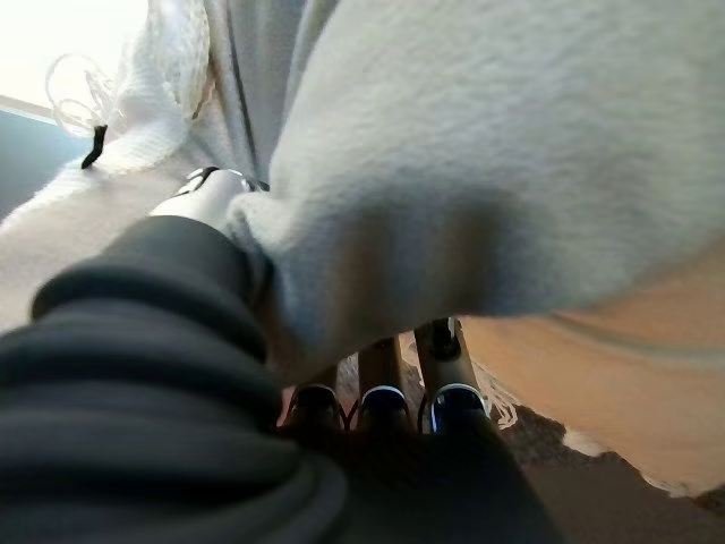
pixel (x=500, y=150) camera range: 55 millimeters
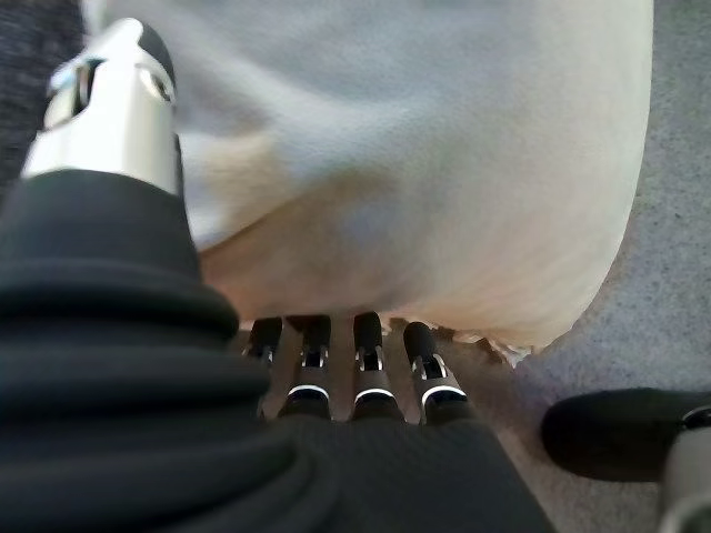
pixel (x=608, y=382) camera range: 285 millimeters
